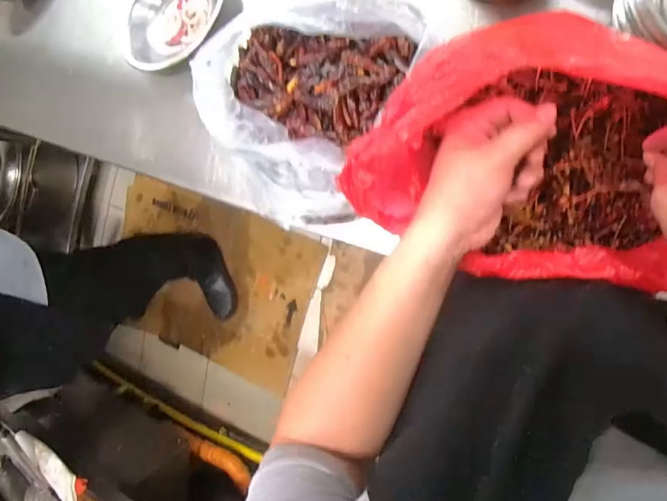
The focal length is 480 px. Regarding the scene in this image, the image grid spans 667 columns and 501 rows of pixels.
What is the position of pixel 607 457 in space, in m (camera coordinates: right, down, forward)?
(0.143, 0.117, 0.212)

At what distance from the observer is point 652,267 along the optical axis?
343 mm

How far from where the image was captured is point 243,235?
1428 mm

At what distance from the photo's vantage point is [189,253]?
1480mm

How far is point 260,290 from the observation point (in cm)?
146.6

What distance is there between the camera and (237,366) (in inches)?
58.50

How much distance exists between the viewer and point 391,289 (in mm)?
348

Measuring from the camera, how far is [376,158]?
1.091ft

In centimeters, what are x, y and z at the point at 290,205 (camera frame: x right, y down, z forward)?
(-4.7, -4.6, 50.2)

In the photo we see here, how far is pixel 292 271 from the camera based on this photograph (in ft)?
4.602

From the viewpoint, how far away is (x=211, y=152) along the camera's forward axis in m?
0.597
